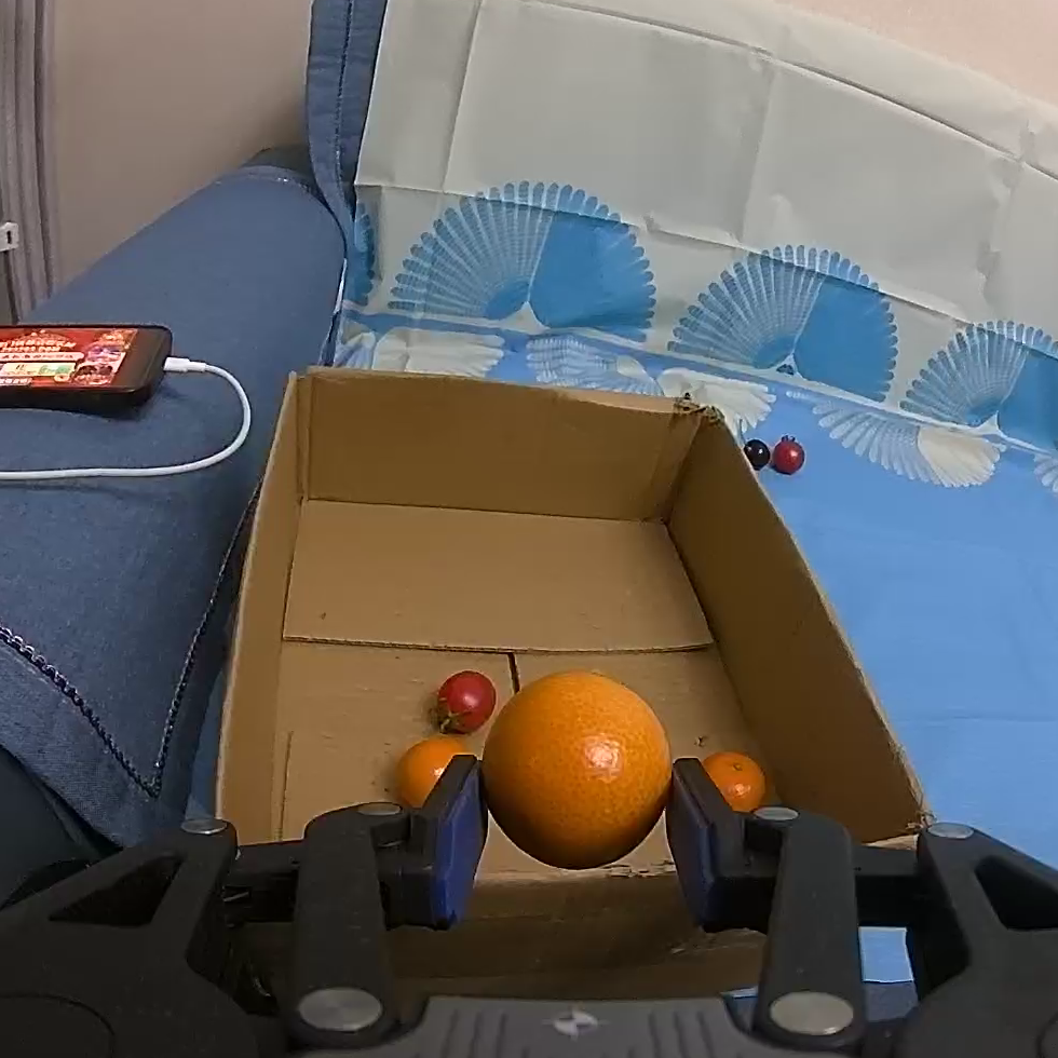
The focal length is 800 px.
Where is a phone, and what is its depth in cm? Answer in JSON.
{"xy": [17, 365], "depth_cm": 33.9}
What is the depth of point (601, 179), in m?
0.746
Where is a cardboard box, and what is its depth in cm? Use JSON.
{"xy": [437, 526], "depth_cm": 54.3}
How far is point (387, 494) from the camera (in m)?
0.541
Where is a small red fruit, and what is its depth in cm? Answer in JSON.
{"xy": [468, 696], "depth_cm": 41.6}
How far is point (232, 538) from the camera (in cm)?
44.0
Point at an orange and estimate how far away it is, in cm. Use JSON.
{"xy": [575, 759], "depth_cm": 13.2}
